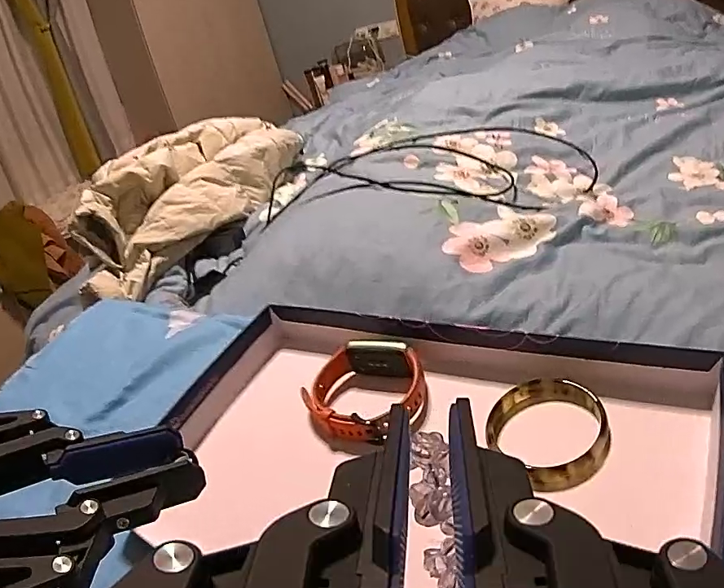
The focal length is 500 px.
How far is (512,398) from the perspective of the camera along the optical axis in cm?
25.3

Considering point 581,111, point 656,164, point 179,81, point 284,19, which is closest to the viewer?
point 656,164

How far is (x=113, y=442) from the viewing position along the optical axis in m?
0.18

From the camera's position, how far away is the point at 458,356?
286 mm

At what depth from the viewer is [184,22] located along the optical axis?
7.423ft

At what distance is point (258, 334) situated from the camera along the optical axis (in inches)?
13.98

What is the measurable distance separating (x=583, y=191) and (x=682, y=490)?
57.2 cm

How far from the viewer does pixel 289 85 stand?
9.362ft

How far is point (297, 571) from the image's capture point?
0.205 feet

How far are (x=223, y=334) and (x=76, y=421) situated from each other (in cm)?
15.2

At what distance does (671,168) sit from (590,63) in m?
0.52

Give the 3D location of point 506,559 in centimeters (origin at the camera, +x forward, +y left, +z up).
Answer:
(6.7, -2.1, -4.1)

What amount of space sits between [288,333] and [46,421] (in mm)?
198

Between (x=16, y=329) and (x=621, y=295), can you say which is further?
(x=16, y=329)

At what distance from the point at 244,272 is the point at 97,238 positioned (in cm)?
36.1

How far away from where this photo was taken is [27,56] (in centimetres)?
196.5

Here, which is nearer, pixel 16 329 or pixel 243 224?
pixel 243 224

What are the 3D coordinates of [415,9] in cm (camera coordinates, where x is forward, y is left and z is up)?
(209.8, -22.0, 135.4)

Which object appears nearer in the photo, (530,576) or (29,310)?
(530,576)

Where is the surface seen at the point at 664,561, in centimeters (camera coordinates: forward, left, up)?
(5.5, -4.3, -3.9)

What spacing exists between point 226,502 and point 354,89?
163.6 centimetres

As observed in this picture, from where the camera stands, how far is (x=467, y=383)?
28.1 centimetres

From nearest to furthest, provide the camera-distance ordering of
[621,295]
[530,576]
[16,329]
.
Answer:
[530,576]
[621,295]
[16,329]
